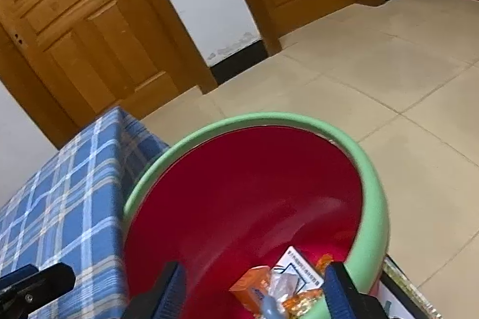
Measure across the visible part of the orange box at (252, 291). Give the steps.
Physical size ≈ 5.3 cm
Edge pixels: (241, 303), (269, 275)
Size in pixels = √((269 − 241)² + (303 − 275)²) = 40 px
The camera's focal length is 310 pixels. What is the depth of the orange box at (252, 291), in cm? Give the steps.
Distance from the camera = focal length × physical size / size in pixels = 310 × 5.3 / 40 = 41.1 cm
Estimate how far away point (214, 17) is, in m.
1.437
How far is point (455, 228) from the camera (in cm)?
64.5
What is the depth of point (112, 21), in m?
1.399
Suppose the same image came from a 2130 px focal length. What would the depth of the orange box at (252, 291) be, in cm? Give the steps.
Distance from the camera = focal length × physical size / size in pixels = 2130 × 5.3 / 40 = 282.2 cm
